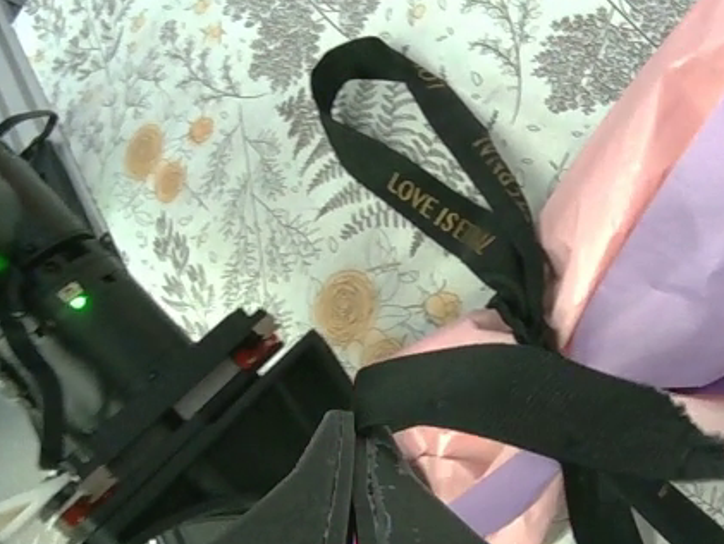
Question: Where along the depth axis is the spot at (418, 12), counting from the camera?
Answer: 15.8 inches.

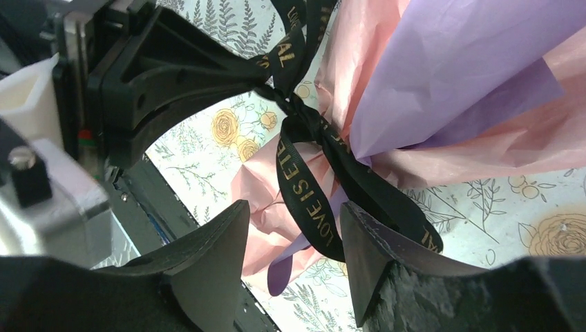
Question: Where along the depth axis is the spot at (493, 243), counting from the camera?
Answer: 7.9 inches.

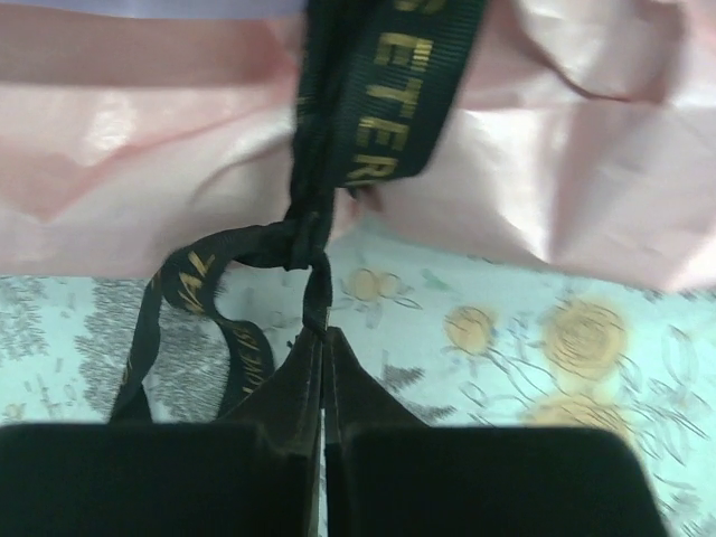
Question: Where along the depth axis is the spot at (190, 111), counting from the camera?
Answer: 5.5 inches.

